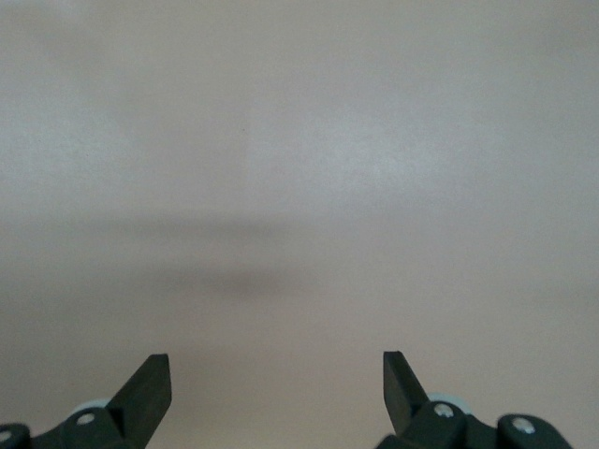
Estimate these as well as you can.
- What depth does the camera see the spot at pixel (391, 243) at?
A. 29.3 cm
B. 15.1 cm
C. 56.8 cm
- C
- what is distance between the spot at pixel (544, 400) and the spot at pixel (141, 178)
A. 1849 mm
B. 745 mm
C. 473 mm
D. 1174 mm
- B
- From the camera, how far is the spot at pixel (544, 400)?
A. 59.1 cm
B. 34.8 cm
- A
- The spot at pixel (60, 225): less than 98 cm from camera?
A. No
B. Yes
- B
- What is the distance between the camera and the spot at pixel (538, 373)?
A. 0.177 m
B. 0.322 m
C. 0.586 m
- C
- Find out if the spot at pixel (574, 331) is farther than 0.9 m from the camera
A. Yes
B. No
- B
